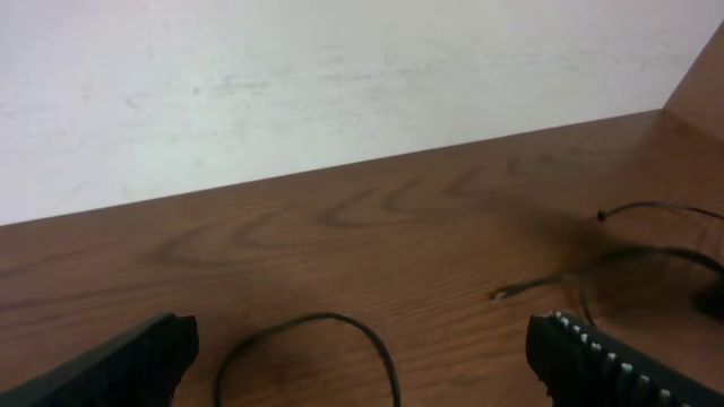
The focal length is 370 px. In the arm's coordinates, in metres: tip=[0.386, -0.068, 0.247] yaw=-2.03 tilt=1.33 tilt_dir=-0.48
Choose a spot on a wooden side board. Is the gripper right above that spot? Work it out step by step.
Wooden side board: at (382, 241)
Where the gripper would land: below the image
Gap right in the image ≈ 0.050 m
Gap up in the image ≈ 0.280 m
Image right, in the arm's axes = (cos(yaw), sin(yaw)) = (cos(-2.03), sin(-2.03)) = (-0.443, -0.896)
Image up, in the arm's axes = (-sin(yaw), cos(yaw)) = (0.896, -0.443)
Move = gap right · image right + gap up · image up = 0.050 · (-0.443, -0.896) + 0.280 · (0.896, -0.443) = (0.229, -0.169) m
Goal = tip + move = (0.386, -0.068) + (0.229, -0.169) = (0.615, -0.237) m
Distance to move = √(0.229² + (-0.169)²) = 0.285 m
Lined up (within 0.02 m)? 0.285 ≥ 0.02, so no
